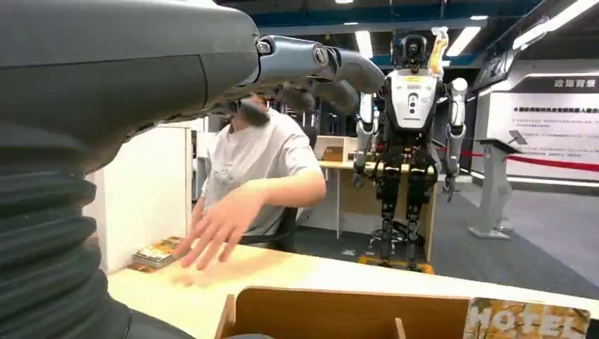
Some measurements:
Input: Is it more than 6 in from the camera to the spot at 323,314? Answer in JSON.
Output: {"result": true}
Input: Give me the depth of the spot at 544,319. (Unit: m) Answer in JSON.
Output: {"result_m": 0.154}
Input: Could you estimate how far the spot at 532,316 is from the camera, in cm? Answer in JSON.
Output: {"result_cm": 15.5}
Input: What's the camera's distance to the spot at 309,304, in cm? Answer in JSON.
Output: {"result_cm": 20.4}
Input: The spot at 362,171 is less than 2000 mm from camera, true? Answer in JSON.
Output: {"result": false}
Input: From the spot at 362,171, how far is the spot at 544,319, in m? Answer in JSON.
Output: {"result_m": 2.469}
